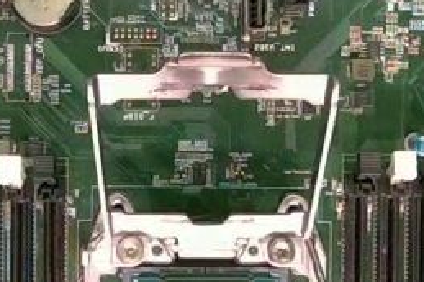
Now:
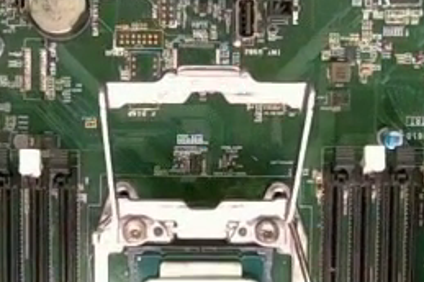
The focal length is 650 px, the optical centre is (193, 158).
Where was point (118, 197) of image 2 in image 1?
[111, 211]
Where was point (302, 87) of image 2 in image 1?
[323, 80]
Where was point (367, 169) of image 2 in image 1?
[395, 178]
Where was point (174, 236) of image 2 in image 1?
[175, 256]
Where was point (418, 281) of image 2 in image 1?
out of view
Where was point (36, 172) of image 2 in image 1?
[18, 182]
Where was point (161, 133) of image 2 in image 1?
[160, 139]
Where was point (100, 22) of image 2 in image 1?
[92, 14]
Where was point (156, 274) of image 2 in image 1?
out of view
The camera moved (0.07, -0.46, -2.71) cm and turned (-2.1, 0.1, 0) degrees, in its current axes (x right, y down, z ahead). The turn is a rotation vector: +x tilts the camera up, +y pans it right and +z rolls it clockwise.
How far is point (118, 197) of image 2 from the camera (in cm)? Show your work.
In image 1: (111, 211)
Lens distortion: small
Corrected for the turn = (111, 211) rotated by (2.1, -0.1, 0) degrees = (110, 187)
Shift in y = 187 − 197 = -10 px
Pixels from centre = 187 − 158 = 29 px
Depth = (focal length × move down − pixels from centre × move ahead) / shift = (650 × (-0.46) − 29 × (-2.71)) / (-10) = (-299 − (-78.59)) / (-10) = -220.41 / (-10) = 22.0 cm
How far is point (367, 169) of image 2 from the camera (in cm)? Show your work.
In image 1: (395, 178)
Lens distortion: small
Corrected for the turn = (395, 178) rotated by (2.1, -0.1, 0) degrees = (394, 154)
Shift in x = 394 − 367 = 27 px
Pixels from centre = 394 − 193 = 201 px
Depth = (focal length × move right − pixels from centre × move ahead) / shift = (650 × 0.07 − 201 × (-2.71)) / 27 = (45.5 − (-544.71)) / 27 = 590.21 / 27 = 21.9 cm
